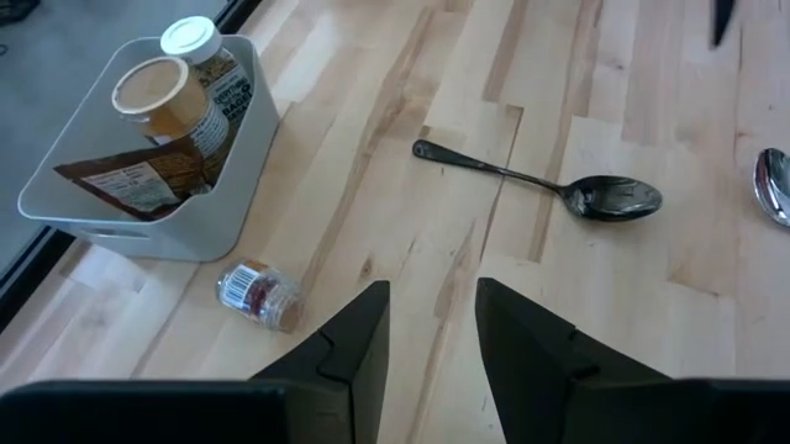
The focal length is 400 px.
Assuming the axes x right, y down, z forward, what is the location of the small jar in metres relative to the camera? -> [-0.099, 0.048, 0.282]
